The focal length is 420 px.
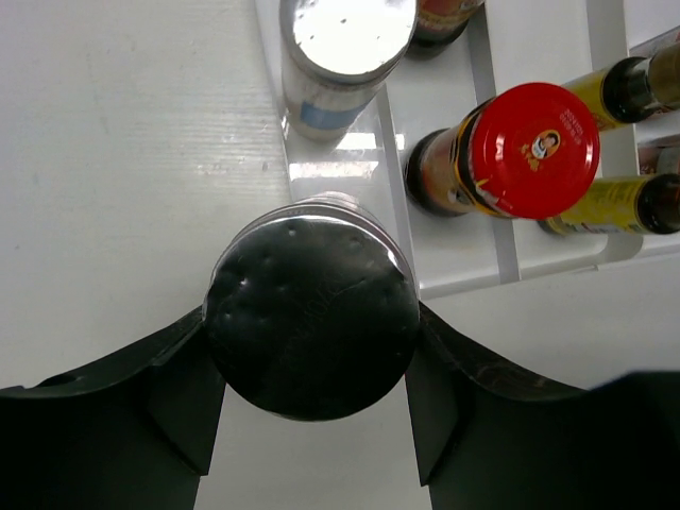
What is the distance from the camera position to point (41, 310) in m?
0.314

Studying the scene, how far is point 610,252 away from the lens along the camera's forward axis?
0.351m

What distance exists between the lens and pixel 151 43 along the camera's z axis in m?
0.303

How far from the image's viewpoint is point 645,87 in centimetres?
21.5

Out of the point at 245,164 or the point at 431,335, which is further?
the point at 245,164

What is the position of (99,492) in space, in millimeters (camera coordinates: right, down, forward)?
(-39, 39, 69)

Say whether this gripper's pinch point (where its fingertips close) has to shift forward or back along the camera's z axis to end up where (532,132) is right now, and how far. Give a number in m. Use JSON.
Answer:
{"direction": "forward", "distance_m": 0.049}

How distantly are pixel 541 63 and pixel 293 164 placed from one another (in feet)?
0.711

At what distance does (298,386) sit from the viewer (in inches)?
4.37

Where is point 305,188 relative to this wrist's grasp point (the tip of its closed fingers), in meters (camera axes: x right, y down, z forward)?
(-0.015, -0.071, 0.174)

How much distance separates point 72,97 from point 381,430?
0.356 meters

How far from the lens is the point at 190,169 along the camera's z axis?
0.316 metres

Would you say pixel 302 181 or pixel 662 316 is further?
pixel 662 316

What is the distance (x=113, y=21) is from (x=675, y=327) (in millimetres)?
532

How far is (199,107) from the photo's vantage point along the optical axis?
0.312 meters

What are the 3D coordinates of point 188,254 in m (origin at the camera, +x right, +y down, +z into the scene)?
(-0.111, -0.004, 0.322)

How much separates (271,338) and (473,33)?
12.33 inches

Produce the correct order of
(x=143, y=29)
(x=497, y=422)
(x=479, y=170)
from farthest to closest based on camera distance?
(x=143, y=29) → (x=479, y=170) → (x=497, y=422)

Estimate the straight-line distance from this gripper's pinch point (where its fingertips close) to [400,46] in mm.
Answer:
116

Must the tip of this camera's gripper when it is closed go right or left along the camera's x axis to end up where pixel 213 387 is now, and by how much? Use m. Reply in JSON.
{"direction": "left", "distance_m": 0.030}

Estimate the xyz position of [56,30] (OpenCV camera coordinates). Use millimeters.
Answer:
(-197, -164, 295)

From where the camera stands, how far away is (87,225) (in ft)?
1.022

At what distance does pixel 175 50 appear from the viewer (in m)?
0.306

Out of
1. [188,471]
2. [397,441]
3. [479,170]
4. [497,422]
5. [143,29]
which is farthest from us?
[397,441]

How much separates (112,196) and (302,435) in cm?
24.3

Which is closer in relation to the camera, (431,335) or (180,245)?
(431,335)
